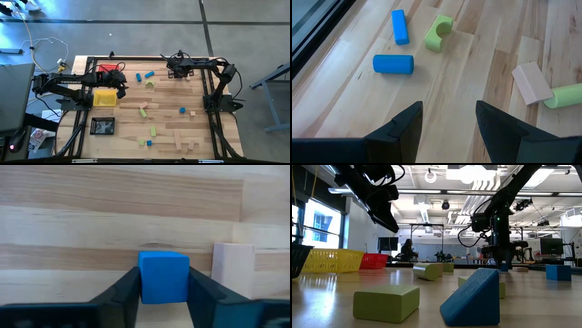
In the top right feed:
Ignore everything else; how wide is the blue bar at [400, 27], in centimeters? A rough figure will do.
Around 3 centimeters, I'd say.
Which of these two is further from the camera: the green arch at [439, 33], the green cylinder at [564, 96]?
The green arch, I'd say.
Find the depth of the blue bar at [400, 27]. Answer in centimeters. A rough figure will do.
About 28 centimeters from the camera.
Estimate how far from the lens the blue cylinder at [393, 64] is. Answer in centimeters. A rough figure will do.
About 24 centimeters.
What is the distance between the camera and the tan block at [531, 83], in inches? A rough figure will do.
9 inches, roughly.
